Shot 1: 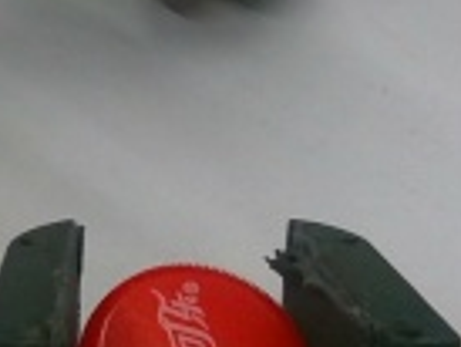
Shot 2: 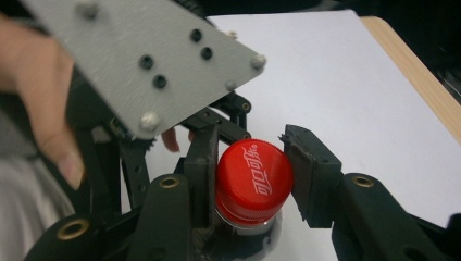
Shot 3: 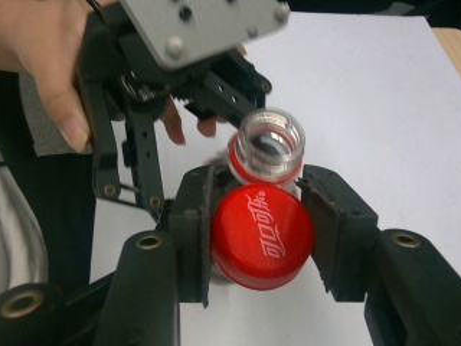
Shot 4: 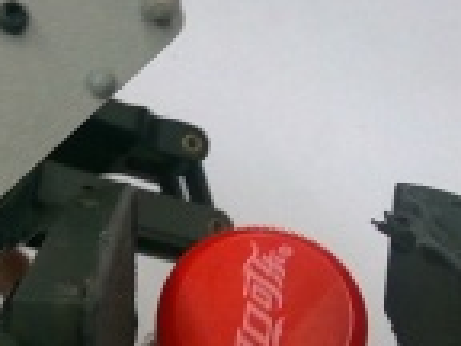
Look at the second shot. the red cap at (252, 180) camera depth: 8 centimetres
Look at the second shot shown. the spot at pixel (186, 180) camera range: 7 centimetres
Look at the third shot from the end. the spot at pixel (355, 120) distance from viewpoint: 37 centimetres
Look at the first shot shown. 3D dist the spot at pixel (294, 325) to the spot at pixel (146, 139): 13 centimetres
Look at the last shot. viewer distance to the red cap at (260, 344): 8 centimetres
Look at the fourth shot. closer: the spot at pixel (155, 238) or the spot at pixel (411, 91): the spot at pixel (155, 238)
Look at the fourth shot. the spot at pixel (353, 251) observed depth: 34 centimetres
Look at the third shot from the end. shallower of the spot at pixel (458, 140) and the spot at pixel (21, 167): the spot at pixel (21, 167)
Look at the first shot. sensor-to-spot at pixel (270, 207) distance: 20 centimetres
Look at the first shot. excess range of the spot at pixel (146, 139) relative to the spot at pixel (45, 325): 14 centimetres
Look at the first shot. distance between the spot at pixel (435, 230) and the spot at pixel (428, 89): 5 centimetres
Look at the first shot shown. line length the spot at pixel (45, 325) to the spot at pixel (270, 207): 13 centimetres
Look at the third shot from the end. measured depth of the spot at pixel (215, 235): 13 centimetres
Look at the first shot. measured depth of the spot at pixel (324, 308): 9 centimetres
